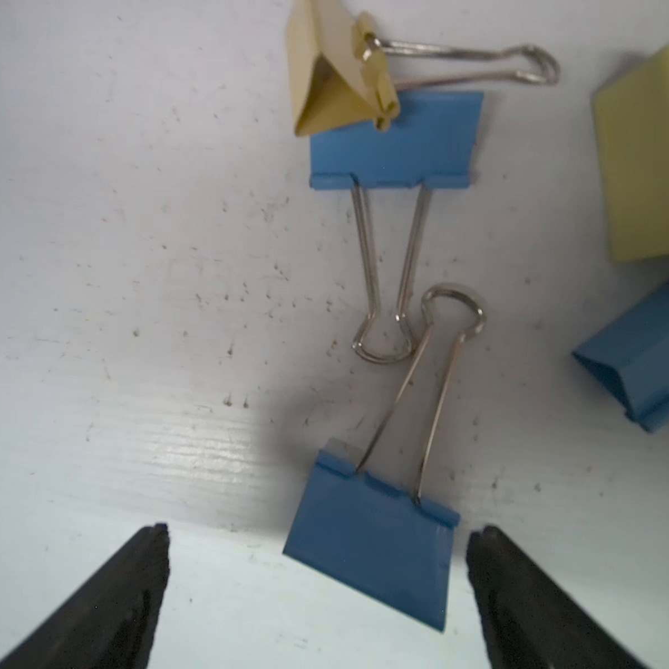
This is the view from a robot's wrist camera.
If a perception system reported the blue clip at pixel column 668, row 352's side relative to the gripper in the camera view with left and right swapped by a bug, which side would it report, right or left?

left

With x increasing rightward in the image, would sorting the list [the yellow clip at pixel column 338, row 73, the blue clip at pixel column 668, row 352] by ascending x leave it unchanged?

yes

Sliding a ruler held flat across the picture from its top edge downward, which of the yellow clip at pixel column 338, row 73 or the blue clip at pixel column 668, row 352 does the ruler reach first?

the yellow clip

